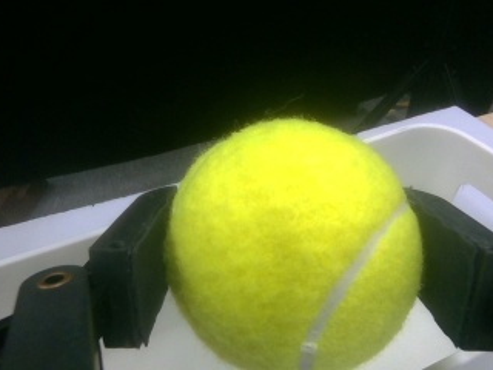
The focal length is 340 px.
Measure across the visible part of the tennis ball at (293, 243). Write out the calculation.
Actual size ≈ 6.0 cm
Edges: (166, 246), (419, 241)
Size in pixels = sqrt((419 - 166)^2 + (246 - 241)^2) = 253 px
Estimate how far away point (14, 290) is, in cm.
13.1
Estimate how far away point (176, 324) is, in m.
0.20
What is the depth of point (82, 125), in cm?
105.5
